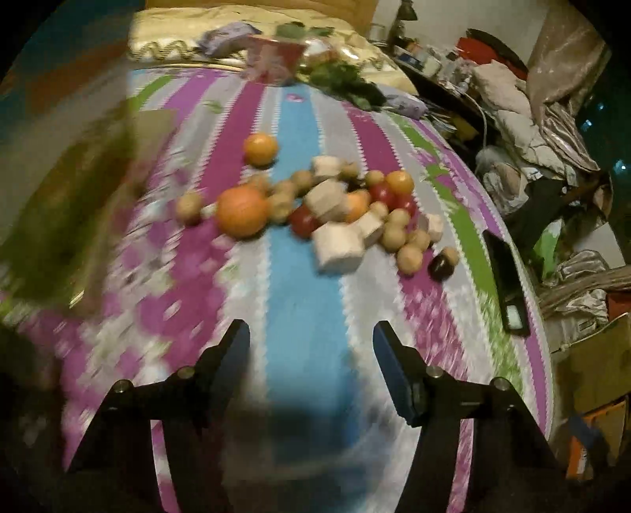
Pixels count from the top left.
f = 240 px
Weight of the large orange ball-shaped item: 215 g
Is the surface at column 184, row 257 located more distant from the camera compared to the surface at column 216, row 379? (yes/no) Yes.
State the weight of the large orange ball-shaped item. 215 g
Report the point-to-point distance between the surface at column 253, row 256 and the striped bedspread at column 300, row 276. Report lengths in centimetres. 3.9 centimeters.
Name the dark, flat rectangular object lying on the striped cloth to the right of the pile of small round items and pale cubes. A dark phone
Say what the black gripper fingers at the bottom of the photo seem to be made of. They seem to be made of black plastic.
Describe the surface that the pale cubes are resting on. A colourful striped, flowered cloth
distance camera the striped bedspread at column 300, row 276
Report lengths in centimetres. 18.4 centimeters.
